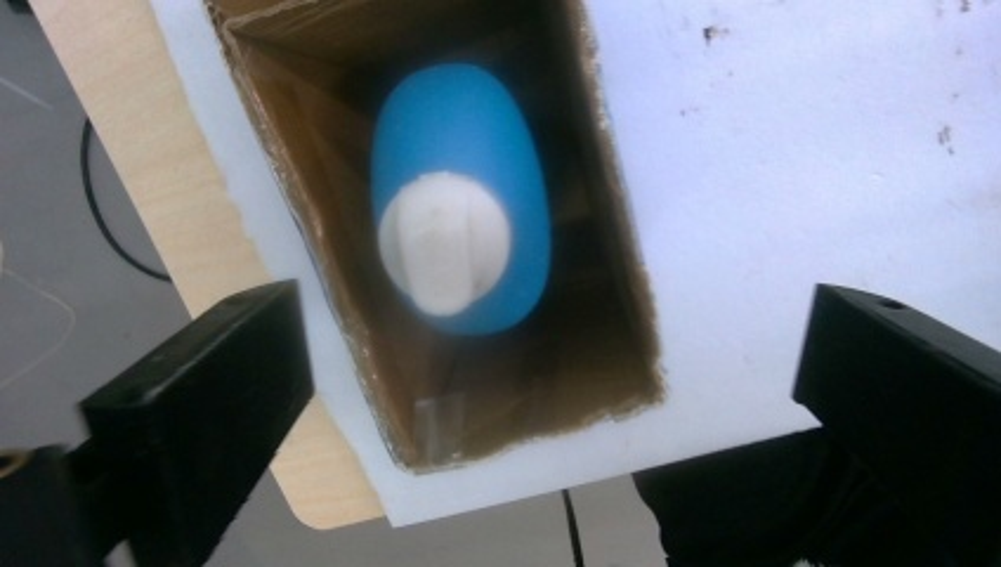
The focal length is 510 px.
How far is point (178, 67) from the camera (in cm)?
31.2
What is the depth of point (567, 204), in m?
0.309
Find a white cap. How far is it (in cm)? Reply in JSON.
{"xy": [445, 242], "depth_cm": 11.8}
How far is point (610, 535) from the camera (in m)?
1.138
